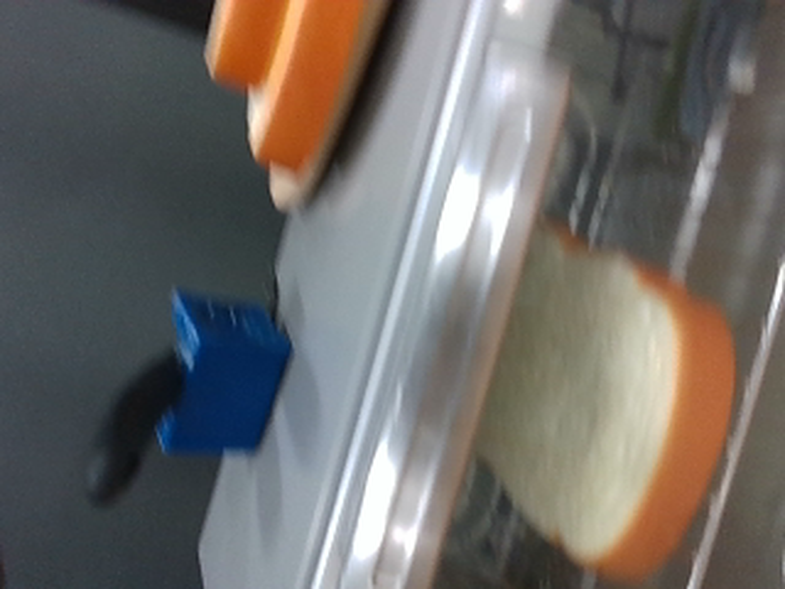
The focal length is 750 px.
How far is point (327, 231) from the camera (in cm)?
30.0
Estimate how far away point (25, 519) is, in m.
0.595
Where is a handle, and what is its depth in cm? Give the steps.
Location: (126, 433)
Opposite edges: (108, 413), (151, 438)
Span in pixels = √((151 - 108)² + (438 - 413)²) = 50 px
True span ≈ 1.5 cm
Distance from the camera = focal length · true span / span in pixels = 750 · 1.5 / 50 = 22.5 cm
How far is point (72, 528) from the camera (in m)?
0.610
